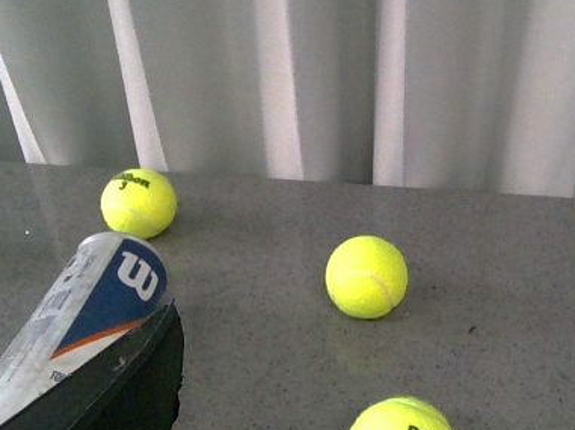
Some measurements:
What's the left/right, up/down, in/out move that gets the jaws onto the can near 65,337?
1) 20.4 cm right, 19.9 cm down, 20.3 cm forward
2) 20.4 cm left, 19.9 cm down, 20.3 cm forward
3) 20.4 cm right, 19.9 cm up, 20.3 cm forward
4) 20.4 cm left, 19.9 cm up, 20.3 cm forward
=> 2
